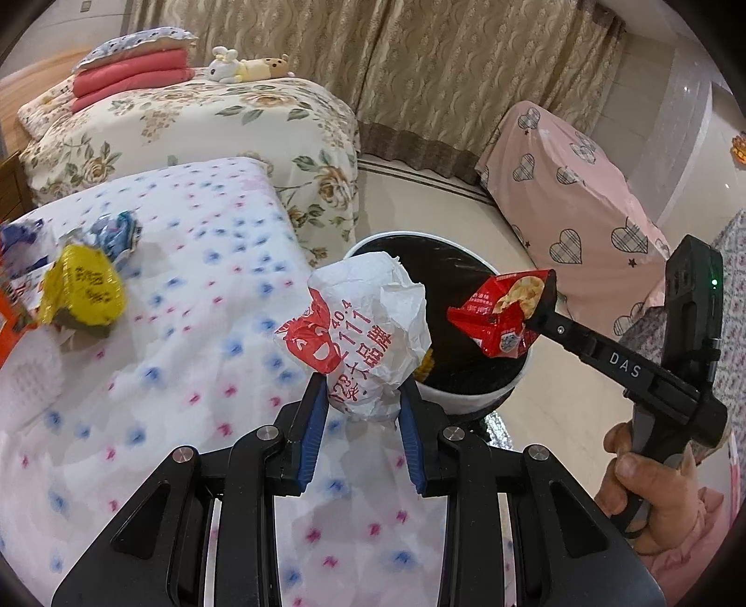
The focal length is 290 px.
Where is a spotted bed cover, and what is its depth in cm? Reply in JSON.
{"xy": [196, 261], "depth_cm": 18.9}
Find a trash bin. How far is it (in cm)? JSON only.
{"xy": [471, 397], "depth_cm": 18.8}
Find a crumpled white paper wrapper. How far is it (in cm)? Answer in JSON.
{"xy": [369, 326], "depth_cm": 11.1}
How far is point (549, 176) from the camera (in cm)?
117.9
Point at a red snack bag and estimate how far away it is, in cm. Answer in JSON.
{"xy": [501, 312], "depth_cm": 16.5}
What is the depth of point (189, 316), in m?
0.16
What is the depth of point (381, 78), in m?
1.36
